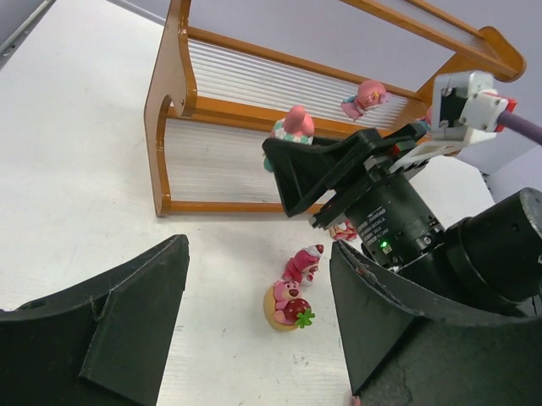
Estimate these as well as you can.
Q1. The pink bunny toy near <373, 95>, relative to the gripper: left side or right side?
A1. right

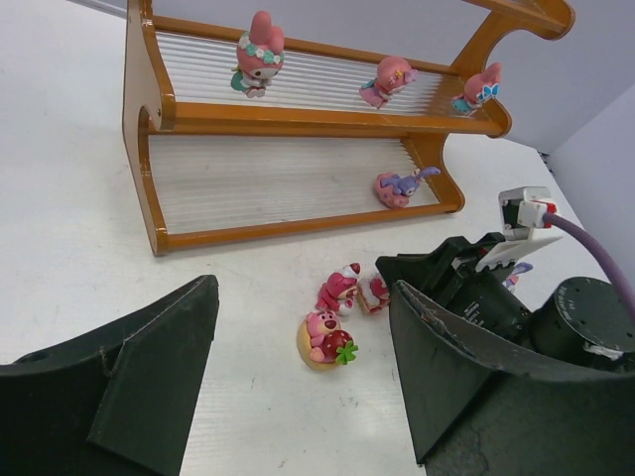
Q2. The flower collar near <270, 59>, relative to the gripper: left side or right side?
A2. left

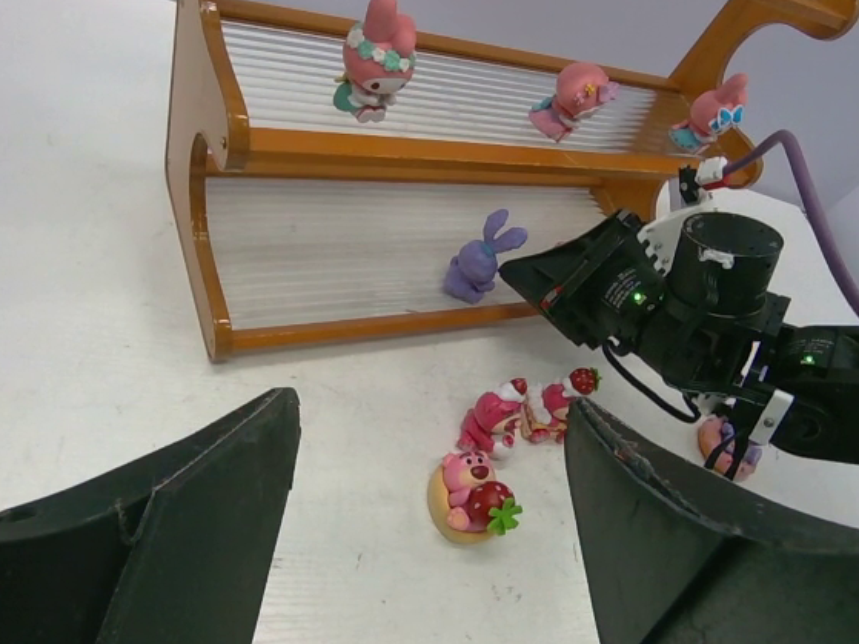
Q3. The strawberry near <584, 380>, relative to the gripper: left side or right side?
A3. right

